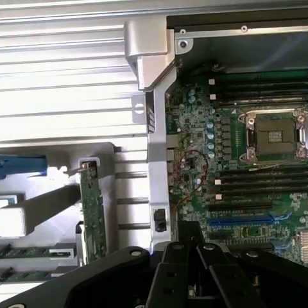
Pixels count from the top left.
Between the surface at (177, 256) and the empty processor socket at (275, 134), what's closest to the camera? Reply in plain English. In the depth comparison of the surface at (177, 256) and the empty processor socket at (275, 134), the closer one is the surface at (177, 256).
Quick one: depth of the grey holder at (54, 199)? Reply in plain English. The grey holder at (54, 199) sits 0.320 meters from the camera.
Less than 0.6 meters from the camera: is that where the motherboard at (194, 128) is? yes
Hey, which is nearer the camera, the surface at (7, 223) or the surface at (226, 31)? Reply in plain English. Comparing the surface at (7, 223) with the surface at (226, 31), the nearer to the camera is the surface at (226, 31).
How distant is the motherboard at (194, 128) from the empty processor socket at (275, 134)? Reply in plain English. The motherboard at (194, 128) lies at a distance from the empty processor socket at (275, 134) of about 0.113 meters.
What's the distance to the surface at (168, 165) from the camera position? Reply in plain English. The camera depth at the surface at (168, 165) is 0.344 meters.
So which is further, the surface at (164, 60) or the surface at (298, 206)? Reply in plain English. Of the pair the surface at (164, 60) and the surface at (298, 206), the one farther out is the surface at (298, 206).
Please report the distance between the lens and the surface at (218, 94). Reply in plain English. The distance from the camera to the surface at (218, 94) is 0.342 meters.
